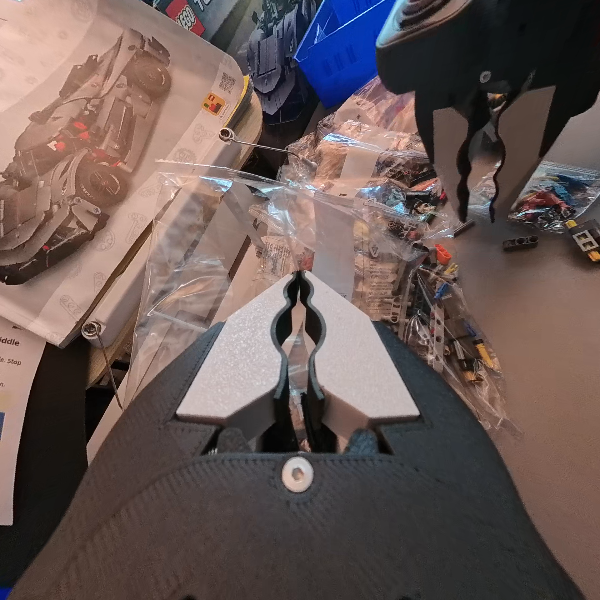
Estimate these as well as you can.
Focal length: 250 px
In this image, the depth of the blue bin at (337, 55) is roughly 418 millimetres.
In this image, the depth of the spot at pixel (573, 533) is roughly 144 millimetres.
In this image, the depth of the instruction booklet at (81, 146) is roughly 201 millimetres.
